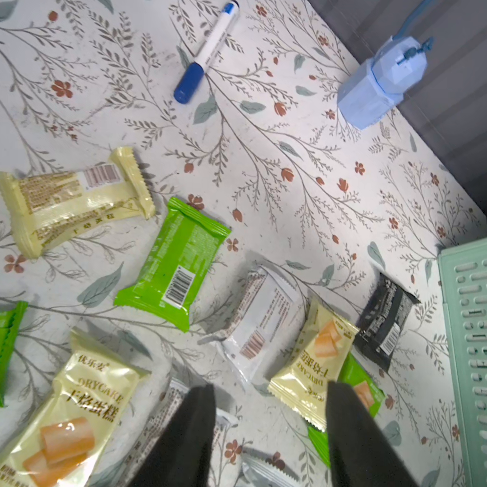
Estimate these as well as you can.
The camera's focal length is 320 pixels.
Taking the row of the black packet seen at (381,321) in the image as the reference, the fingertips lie below it.
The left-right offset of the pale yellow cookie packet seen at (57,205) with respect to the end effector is 13.3 cm left.
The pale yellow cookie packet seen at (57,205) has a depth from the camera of 20.3 cm.
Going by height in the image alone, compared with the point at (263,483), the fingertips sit higher.
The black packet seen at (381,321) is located 24.1 cm from the end effector's fingertips.
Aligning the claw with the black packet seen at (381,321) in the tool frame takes 11.1 cm right and 13.1 cm down.
